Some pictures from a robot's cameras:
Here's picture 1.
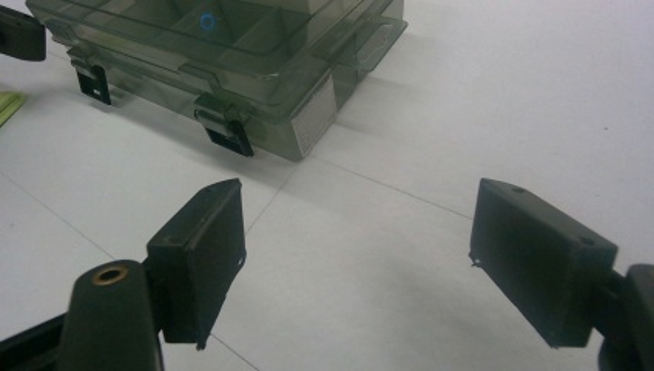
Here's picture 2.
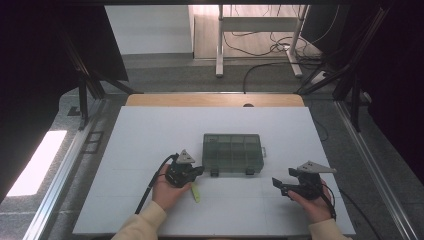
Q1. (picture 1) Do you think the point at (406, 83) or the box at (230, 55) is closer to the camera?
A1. The box at (230, 55)

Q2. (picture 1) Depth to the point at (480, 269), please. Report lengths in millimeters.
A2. Roughly 132 mm

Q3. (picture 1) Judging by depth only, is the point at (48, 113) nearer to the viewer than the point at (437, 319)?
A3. No

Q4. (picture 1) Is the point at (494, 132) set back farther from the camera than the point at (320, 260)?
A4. Yes

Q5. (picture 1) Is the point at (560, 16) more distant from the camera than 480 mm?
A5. No

